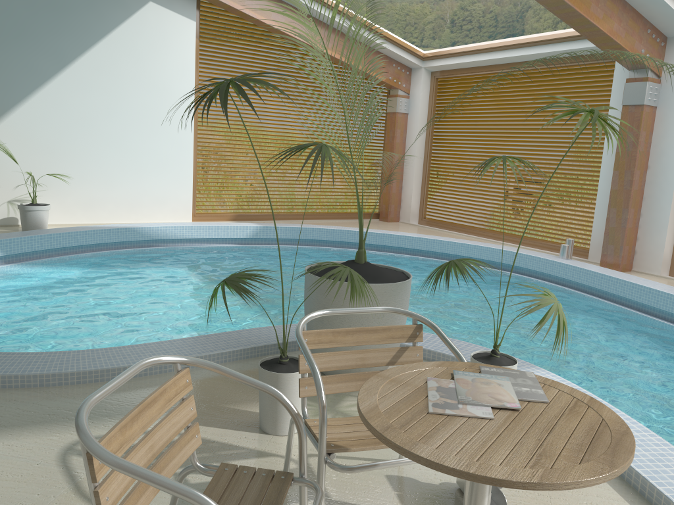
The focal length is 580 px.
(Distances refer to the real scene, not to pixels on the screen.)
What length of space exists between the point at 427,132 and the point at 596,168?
3586 millimetres

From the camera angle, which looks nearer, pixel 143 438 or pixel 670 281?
pixel 143 438

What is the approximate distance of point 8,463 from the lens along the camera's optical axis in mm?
2435

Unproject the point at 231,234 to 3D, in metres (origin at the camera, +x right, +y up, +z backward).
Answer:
(-1.71, 0.29, -9.44)

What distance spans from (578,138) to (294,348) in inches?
274

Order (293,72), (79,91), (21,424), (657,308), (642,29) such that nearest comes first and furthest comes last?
1. (21,424)
2. (657,308)
3. (642,29)
4. (79,91)
5. (293,72)

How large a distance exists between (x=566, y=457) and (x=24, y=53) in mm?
9003

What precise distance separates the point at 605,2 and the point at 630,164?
2.10 meters

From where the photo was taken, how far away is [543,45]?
29.5ft

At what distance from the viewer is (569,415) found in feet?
5.05

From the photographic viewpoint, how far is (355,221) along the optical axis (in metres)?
11.6

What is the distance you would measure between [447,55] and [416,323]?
30.0 feet

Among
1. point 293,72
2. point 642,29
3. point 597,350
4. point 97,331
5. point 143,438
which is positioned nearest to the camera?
point 143,438

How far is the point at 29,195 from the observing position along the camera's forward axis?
8.12 m

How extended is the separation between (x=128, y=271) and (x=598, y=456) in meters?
6.69

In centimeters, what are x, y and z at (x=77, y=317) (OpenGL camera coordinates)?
(-234, -59, -528)

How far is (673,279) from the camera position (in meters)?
7.51

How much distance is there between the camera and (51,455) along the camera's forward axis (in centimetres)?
251

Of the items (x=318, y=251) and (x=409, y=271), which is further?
(x=318, y=251)

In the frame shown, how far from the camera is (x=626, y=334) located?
5.85 m

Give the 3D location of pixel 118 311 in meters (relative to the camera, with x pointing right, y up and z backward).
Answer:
(-2.07, -0.56, -5.53)

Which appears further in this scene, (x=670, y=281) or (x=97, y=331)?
(x=670, y=281)

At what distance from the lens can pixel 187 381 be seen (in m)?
1.80
